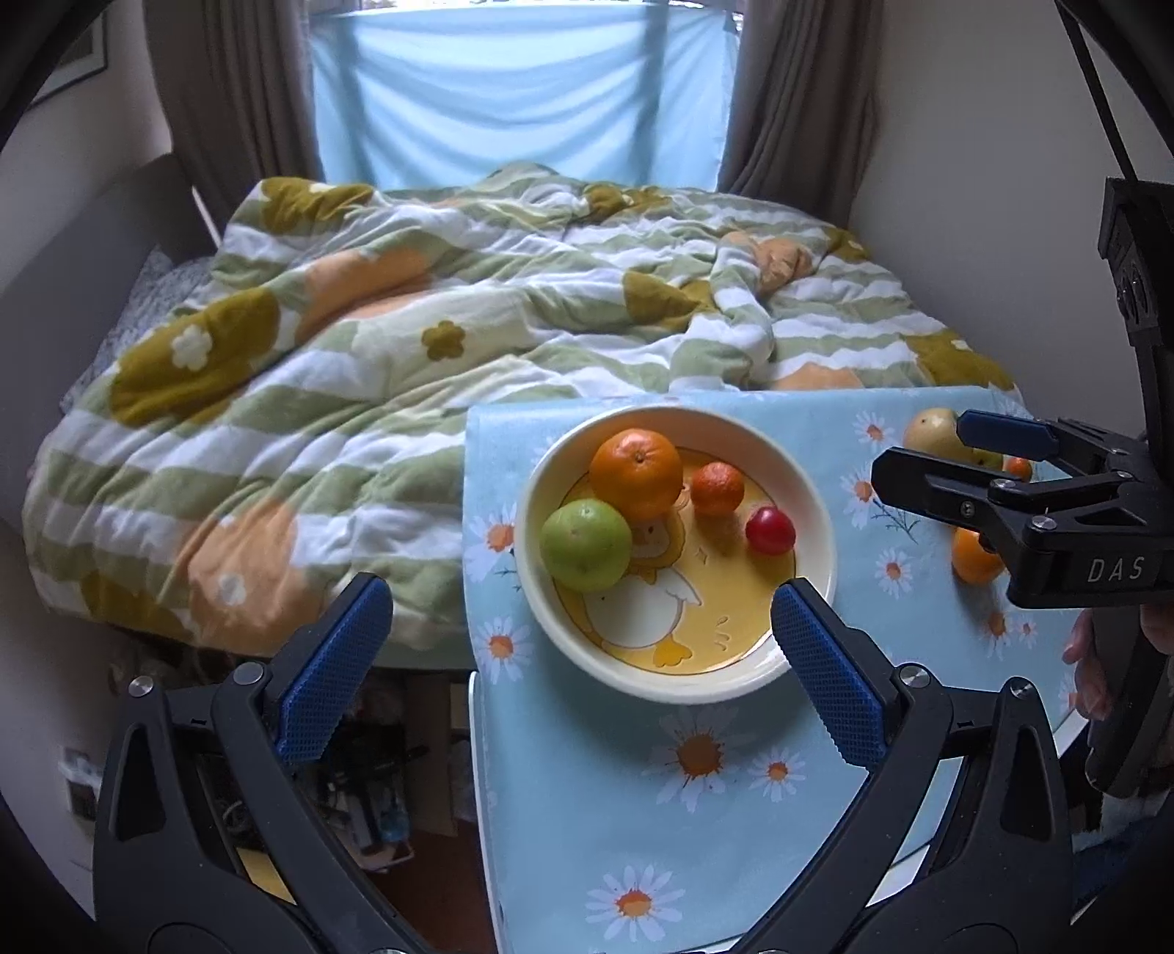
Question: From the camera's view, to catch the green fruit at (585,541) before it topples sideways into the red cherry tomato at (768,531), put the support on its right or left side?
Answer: right

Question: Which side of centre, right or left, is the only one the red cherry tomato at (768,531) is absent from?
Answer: left

